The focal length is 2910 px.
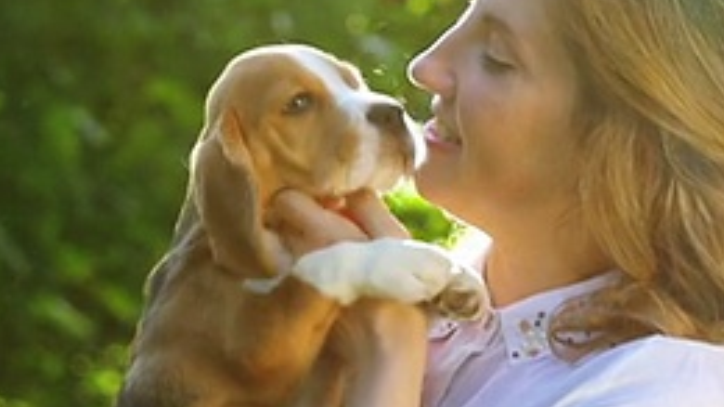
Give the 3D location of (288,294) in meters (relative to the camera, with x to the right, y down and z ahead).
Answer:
(-0.09, 0.11, 3.39)

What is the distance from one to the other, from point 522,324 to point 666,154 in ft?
0.86

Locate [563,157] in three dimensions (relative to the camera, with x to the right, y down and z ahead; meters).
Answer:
(0.22, -0.05, 3.19)

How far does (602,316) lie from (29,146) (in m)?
6.26

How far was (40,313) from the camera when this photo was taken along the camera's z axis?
384 inches

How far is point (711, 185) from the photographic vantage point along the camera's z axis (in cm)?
314

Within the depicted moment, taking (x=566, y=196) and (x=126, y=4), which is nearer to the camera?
(x=566, y=196)

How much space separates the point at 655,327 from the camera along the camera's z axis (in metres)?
3.08

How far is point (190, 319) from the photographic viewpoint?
3.57 meters

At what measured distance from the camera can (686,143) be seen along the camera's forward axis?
3153 mm

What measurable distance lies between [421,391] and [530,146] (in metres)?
0.31

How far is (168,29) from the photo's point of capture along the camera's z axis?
9.26 metres

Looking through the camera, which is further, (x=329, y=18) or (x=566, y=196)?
(x=329, y=18)

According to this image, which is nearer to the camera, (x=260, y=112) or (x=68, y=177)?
(x=260, y=112)

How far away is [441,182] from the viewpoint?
3.22 metres

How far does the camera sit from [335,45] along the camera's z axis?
9.03 metres

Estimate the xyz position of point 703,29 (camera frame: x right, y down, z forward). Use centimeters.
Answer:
(37, -19, 314)

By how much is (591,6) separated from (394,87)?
1596mm

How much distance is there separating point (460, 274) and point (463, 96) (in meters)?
0.21

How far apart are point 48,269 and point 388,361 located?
670cm

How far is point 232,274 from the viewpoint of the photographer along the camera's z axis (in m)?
3.55
